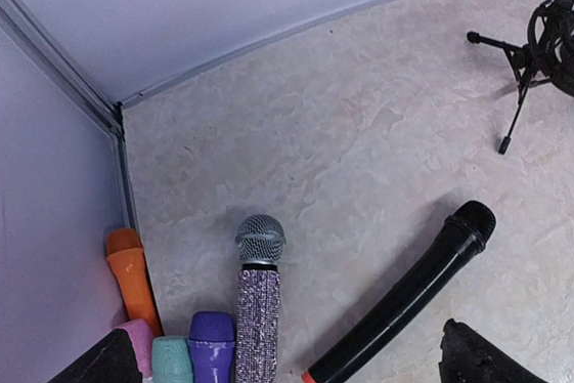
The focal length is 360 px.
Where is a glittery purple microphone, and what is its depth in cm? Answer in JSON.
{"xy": [259, 240], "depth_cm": 33.8}
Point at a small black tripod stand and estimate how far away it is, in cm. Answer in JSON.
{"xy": [521, 60], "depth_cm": 34.9}
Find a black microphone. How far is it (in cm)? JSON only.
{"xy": [466, 231], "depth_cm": 30.4}
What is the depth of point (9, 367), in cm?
18.2
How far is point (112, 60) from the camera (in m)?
0.464
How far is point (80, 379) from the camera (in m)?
0.064
